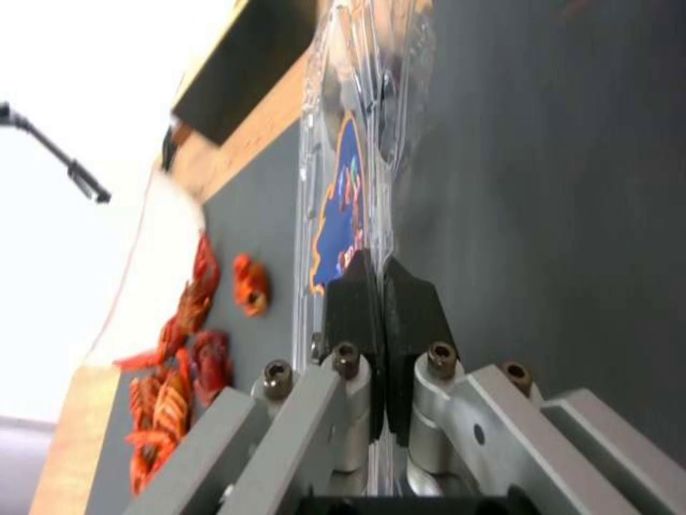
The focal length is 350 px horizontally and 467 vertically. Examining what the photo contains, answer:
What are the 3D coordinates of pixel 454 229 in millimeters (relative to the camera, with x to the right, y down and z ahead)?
(66, -14, 209)

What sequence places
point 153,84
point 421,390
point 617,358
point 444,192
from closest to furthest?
point 421,390 → point 617,358 → point 444,192 → point 153,84

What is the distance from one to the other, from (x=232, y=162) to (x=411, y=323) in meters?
0.432

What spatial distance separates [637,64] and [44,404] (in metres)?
1.294

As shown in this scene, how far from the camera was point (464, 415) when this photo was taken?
8.0 centimetres

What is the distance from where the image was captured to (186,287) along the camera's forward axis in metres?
0.395

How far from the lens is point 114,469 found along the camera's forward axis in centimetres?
45.4

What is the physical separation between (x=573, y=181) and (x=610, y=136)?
21 millimetres

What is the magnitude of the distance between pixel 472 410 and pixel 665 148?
0.145 meters

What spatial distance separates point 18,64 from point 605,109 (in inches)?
36.06

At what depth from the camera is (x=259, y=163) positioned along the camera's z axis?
42.0cm

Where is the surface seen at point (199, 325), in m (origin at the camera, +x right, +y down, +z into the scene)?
(-0.160, 0.054, 0.387)

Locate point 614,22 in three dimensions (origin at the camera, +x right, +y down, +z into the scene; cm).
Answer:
(14.1, -9.4, 17.9)

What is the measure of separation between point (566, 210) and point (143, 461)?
15.30 inches

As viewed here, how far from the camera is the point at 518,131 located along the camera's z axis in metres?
0.199

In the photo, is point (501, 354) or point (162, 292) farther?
point (162, 292)

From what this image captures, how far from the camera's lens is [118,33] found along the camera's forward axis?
0.596 metres

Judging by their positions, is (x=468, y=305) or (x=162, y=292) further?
(x=162, y=292)

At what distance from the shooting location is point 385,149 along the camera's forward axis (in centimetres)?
14.2

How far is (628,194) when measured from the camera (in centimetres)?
15.3

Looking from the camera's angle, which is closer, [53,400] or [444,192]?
[444,192]

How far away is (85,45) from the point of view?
0.616 meters

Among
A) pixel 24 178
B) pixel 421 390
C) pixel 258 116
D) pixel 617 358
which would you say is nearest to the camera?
pixel 421 390
